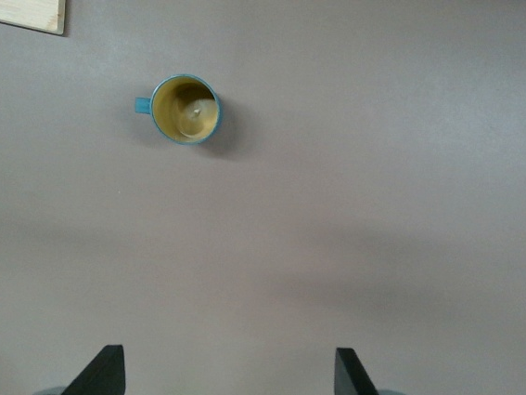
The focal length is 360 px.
How far to the side of the end effector does the cup lie (mm)? Just the number. Positive means left.
+91
Say whether I should move up or down, in my camera's view, to point at the cup.
up
